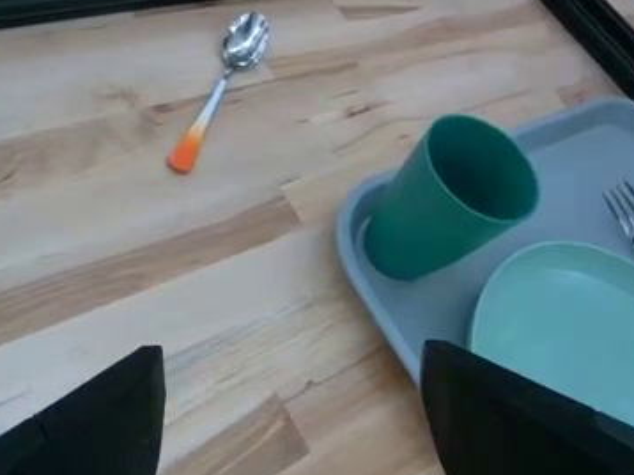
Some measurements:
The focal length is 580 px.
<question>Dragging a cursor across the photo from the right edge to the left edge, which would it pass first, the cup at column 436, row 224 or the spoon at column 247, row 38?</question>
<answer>The cup</answer>
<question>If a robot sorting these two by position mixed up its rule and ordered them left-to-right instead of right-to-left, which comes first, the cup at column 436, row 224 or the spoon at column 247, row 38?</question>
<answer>The spoon</answer>
